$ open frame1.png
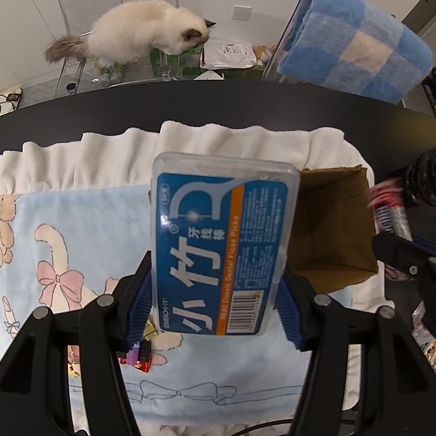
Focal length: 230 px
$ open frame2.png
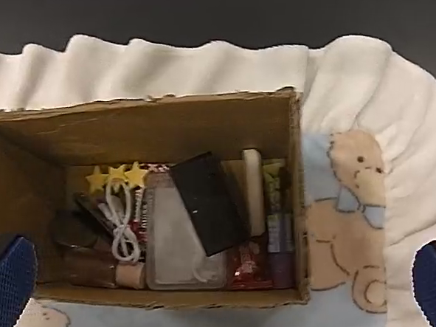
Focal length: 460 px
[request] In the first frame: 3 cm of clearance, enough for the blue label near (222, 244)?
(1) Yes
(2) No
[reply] 2
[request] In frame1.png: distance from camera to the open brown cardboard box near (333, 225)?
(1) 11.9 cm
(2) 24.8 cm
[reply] 2
